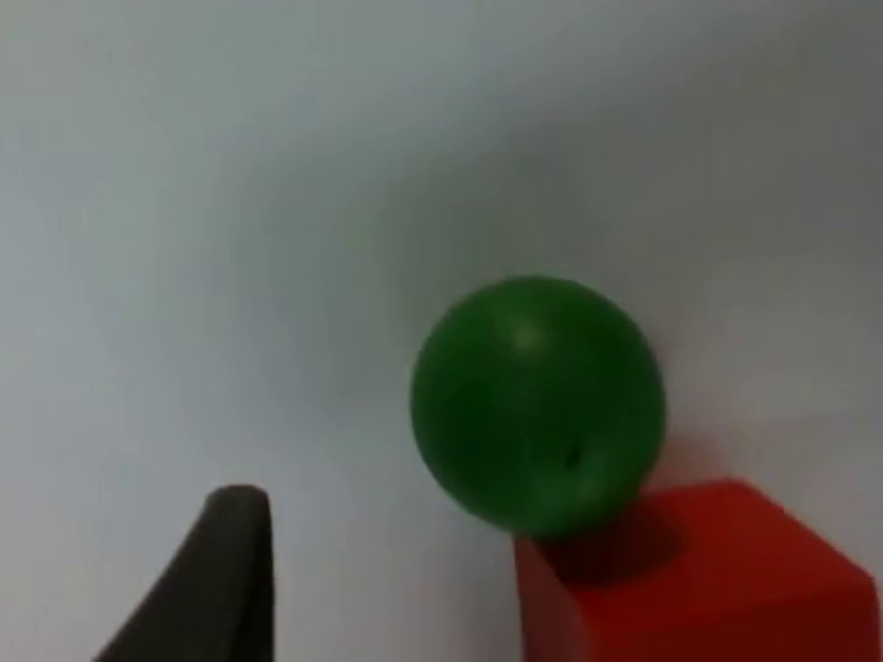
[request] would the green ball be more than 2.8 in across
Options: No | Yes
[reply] No
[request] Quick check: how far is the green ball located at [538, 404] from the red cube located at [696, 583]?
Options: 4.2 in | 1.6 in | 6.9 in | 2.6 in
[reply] 1.6 in
